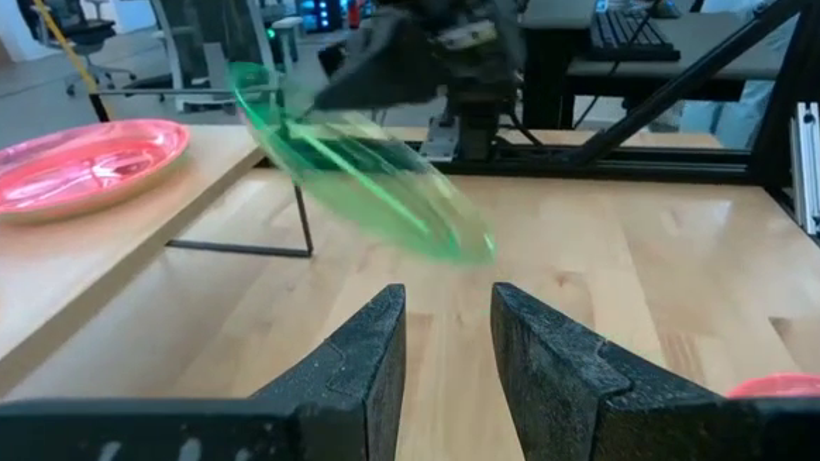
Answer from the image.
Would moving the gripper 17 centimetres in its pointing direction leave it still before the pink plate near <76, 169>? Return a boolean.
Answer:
True
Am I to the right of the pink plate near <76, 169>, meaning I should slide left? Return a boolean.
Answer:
True
